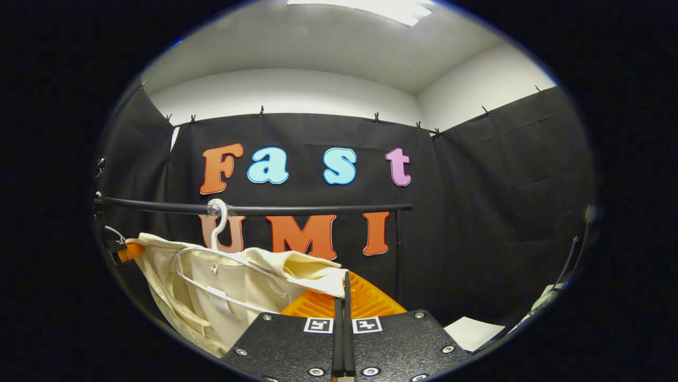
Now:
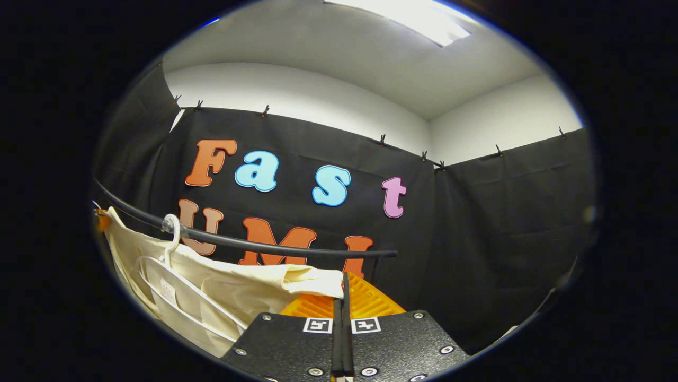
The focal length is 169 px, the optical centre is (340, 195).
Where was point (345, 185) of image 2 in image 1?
[352, 163]
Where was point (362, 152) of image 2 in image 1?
[361, 131]
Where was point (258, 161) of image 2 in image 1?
[267, 157]
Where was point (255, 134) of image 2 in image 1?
[257, 134]
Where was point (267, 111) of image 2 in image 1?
[263, 111]
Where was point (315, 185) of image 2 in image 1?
[325, 168]
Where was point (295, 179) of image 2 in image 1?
[305, 166]
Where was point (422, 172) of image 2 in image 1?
[421, 140]
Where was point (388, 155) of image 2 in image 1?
[385, 130]
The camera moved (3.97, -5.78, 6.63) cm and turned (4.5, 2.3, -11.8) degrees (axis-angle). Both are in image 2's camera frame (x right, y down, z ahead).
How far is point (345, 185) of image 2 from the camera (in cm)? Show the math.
In image 1: (352, 163)
Lens distortion: small
Without the rotation = (352, 163) rotated by (-4.5, -2.3, 11.8) degrees = (350, 179)
Parallax in y = 179 − 185 = -6 px, too small to triangulate
Estimated depth ≈ 96.9 cm
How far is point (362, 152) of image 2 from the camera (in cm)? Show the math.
In image 1: (361, 131)
Lens distortion: too large to triangulate
Estimated depth ≈ 107.0 cm
